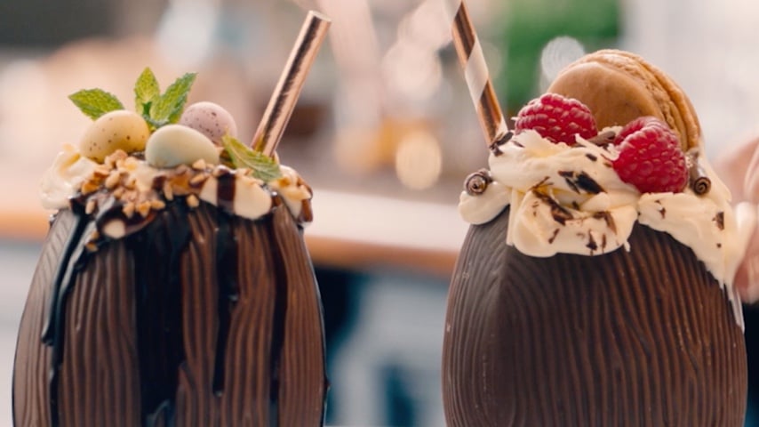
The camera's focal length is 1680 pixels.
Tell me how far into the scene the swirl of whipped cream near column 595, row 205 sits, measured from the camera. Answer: 49.4 cm
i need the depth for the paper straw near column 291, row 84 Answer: 51.7 cm
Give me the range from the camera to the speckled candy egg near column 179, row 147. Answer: 49.3 cm
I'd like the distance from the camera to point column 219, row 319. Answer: 48.9 cm
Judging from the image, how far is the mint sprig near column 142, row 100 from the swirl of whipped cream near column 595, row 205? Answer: 14.3 cm
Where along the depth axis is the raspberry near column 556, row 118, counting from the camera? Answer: 50.3 cm
